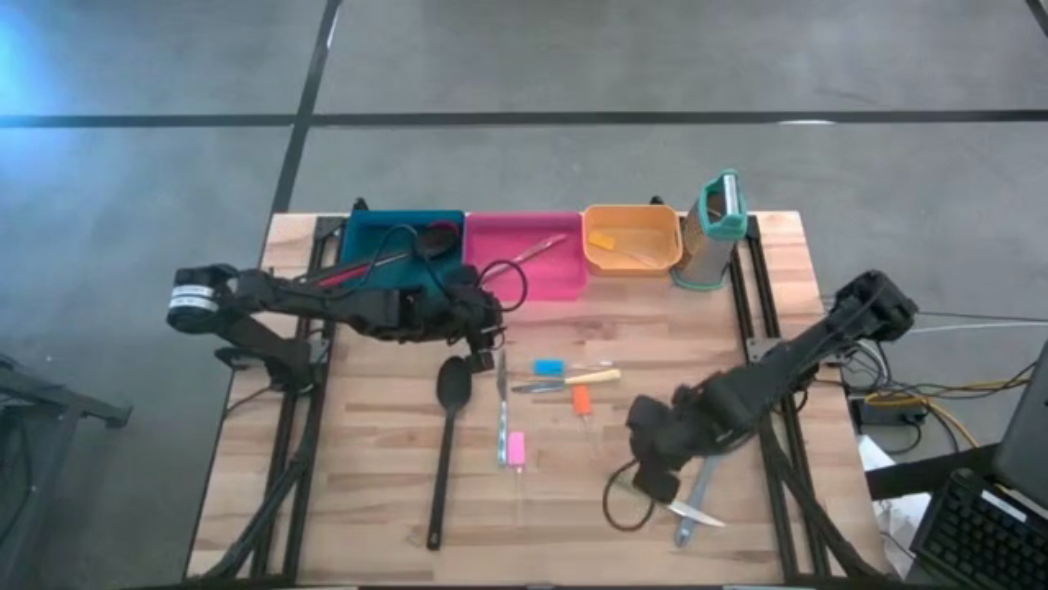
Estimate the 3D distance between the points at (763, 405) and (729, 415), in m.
0.04
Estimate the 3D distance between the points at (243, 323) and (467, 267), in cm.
35.4
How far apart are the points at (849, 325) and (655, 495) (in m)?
0.34
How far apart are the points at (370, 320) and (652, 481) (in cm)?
46.1
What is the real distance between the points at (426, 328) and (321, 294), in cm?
16.0
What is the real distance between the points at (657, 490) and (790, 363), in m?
0.26
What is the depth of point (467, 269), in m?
0.90
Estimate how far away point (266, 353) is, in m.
0.83
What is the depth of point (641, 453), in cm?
68.5
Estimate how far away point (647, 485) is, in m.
0.74
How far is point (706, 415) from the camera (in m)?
0.69
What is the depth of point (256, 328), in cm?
80.5
